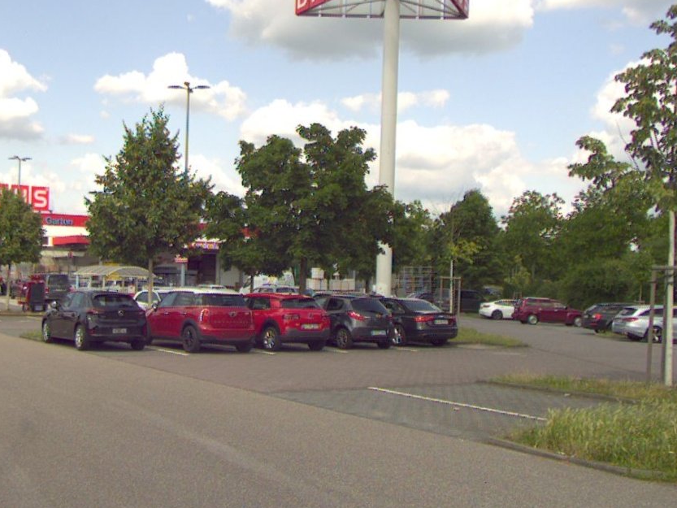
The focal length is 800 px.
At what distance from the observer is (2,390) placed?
1010 centimetres

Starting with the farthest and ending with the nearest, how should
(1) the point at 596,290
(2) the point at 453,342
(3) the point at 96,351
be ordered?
1. (1) the point at 596,290
2. (2) the point at 453,342
3. (3) the point at 96,351

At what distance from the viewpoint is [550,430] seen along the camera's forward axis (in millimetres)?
8311

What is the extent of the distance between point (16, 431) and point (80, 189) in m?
17.7

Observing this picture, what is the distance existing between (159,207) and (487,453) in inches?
679

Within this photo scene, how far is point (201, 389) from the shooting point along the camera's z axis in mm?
11173

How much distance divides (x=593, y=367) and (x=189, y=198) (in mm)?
12251

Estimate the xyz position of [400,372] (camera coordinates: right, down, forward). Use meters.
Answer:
(1.09, 2.10, 15.10)

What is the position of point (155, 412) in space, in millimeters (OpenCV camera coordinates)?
(-2054, 1725, 8806)

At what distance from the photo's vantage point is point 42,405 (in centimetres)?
884

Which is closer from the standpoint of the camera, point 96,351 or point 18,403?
point 18,403

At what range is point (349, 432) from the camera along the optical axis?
27.4 ft

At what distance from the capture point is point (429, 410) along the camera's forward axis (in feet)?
34.2

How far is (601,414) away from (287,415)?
3223 mm

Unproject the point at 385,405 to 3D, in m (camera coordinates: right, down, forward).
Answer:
(0.58, 1.89, 10.57)

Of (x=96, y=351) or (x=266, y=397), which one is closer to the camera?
(x=266, y=397)

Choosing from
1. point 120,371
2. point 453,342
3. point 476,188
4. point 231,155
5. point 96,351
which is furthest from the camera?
point 476,188

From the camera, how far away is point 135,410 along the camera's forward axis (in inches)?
349

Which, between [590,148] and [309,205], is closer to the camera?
[590,148]

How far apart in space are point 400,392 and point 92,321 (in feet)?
29.8

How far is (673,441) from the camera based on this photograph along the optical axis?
310 inches

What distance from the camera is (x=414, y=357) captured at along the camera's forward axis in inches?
743

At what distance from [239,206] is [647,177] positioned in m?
15.2
